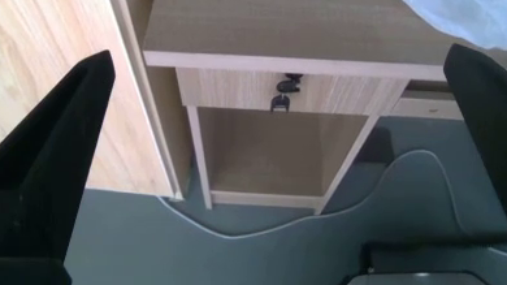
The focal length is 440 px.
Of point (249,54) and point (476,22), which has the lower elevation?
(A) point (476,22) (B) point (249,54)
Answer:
(B)
